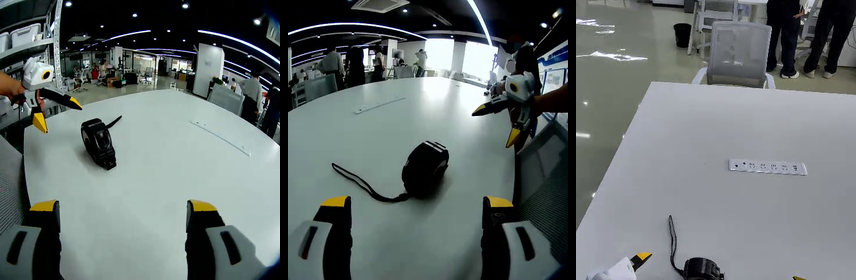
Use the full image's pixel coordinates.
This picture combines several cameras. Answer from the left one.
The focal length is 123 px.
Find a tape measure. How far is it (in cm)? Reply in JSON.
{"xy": [98, 142], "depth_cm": 23.8}
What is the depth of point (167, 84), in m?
4.57
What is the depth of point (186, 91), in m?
4.45
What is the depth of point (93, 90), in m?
3.94
